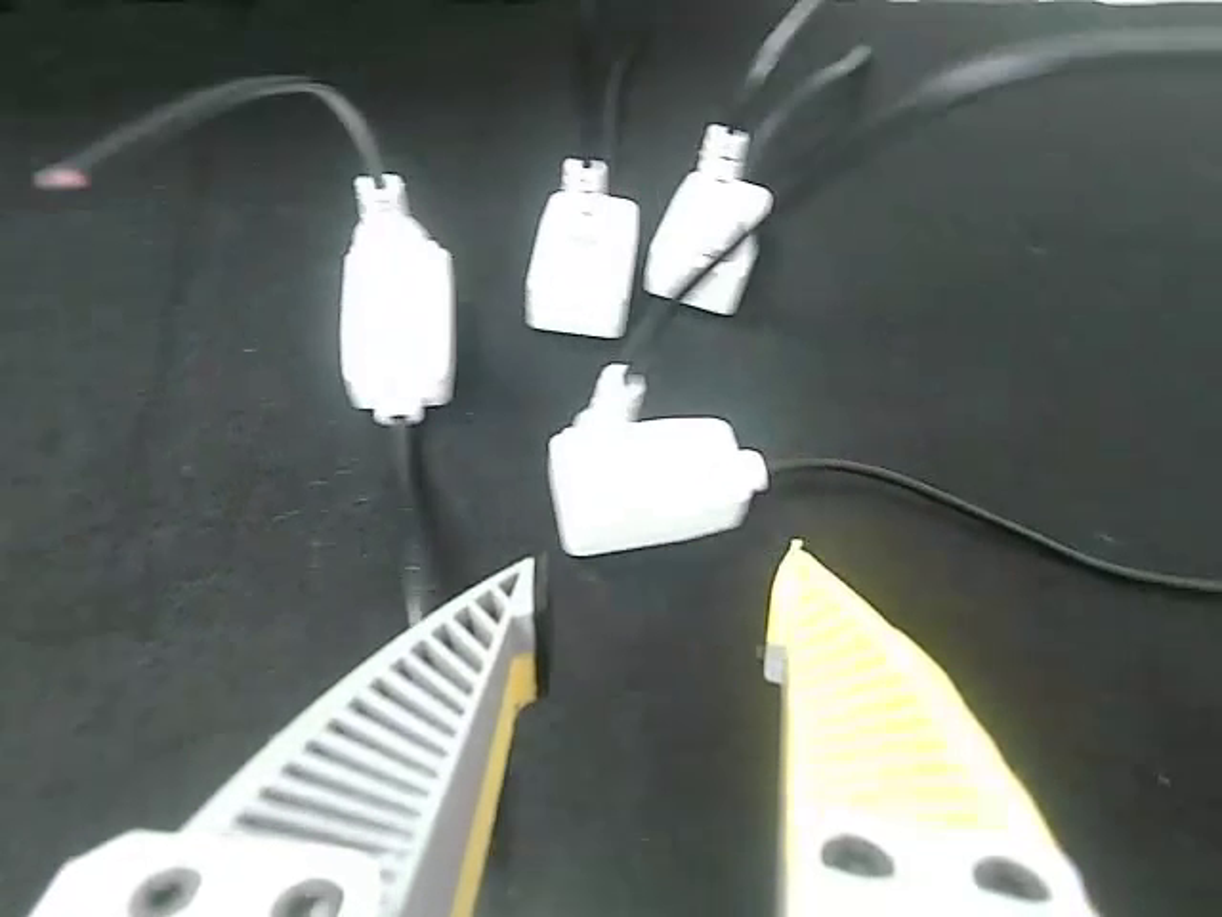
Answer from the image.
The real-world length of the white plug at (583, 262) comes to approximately 2.0 inches.
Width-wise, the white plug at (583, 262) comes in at 1.2 inches.
